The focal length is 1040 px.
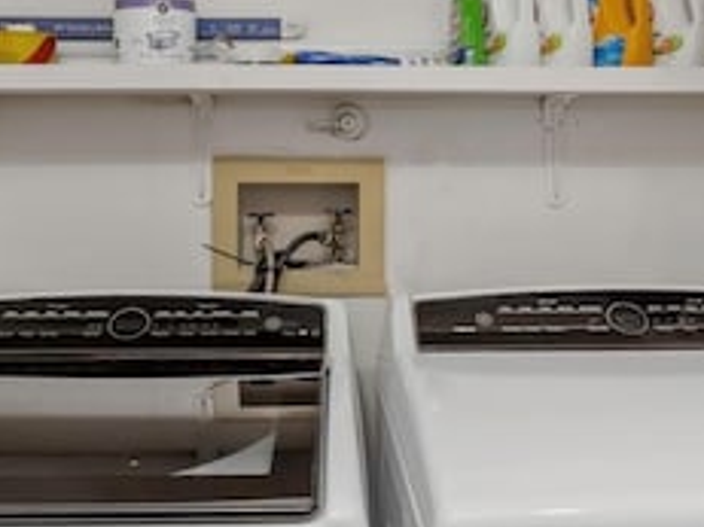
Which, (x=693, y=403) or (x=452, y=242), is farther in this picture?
(x=452, y=242)

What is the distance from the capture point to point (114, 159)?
7.15 ft

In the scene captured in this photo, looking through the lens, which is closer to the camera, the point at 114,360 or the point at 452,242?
the point at 114,360

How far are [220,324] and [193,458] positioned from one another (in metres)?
0.64

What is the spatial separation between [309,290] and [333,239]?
0.12 metres

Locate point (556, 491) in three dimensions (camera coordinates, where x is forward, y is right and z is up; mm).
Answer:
(1070, 205, -224)

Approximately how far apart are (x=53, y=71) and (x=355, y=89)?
0.53m

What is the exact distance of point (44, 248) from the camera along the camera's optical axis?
7.24 ft

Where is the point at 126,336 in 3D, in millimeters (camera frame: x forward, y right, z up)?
(1904, -401, -124)

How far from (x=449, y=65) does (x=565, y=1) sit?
25 centimetres

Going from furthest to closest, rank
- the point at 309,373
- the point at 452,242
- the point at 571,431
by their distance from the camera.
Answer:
1. the point at 452,242
2. the point at 309,373
3. the point at 571,431

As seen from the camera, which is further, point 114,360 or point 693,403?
point 114,360

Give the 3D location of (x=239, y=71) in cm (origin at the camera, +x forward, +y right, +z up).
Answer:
(184, -20, 34)

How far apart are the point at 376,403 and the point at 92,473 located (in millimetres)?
924

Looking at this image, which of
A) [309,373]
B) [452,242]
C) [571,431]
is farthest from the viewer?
[452,242]

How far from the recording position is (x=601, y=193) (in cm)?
218

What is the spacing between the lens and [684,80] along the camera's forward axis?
182 centimetres

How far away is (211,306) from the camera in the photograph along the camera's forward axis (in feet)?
6.37

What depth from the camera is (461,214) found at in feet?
7.16

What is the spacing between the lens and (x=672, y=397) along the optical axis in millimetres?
1412

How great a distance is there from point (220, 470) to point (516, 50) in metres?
1.02

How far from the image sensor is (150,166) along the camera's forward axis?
2177mm

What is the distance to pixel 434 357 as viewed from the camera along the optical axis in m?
1.71
